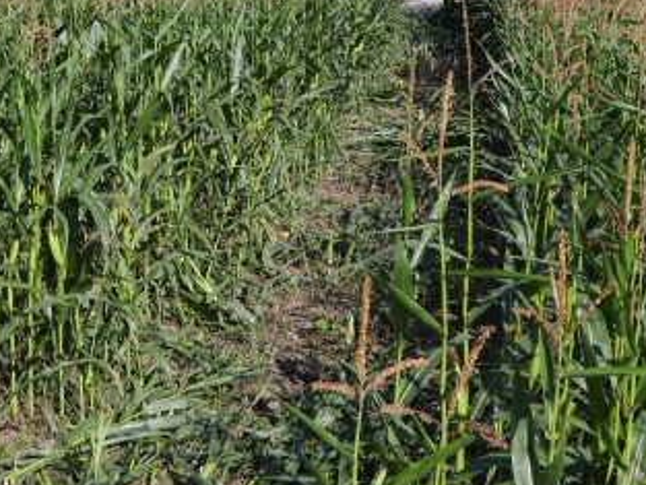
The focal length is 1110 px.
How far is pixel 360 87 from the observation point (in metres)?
9.84

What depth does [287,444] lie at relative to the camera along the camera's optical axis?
149 inches

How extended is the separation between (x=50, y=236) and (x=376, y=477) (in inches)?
56.2

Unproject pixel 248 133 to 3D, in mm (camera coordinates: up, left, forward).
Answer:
(593, 402, 6017)

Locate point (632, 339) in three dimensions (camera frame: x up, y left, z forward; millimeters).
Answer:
(-208, -667, 2408)

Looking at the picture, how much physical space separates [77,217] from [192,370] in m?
0.79

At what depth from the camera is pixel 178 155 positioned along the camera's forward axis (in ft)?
17.4

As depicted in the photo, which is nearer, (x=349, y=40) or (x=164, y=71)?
(x=164, y=71)

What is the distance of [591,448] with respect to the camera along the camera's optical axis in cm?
269

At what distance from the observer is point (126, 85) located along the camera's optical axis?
4998mm

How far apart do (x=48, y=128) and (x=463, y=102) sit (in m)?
4.75

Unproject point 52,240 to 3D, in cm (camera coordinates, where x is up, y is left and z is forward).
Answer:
(1, 91, 376)

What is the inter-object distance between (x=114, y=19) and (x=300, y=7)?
2.78 m

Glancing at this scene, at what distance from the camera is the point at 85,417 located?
155 inches

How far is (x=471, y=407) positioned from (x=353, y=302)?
7.00ft

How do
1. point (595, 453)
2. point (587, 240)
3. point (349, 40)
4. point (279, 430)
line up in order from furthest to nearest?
1. point (349, 40)
2. point (279, 430)
3. point (587, 240)
4. point (595, 453)

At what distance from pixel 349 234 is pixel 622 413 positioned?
353 centimetres

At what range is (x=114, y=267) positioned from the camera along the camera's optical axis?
429 centimetres

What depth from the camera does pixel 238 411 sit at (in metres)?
4.05

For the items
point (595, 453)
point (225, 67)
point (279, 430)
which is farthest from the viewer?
point (225, 67)

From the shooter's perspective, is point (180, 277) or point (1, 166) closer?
point (1, 166)

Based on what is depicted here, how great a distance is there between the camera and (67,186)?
12.2ft

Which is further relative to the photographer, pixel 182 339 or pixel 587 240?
pixel 182 339
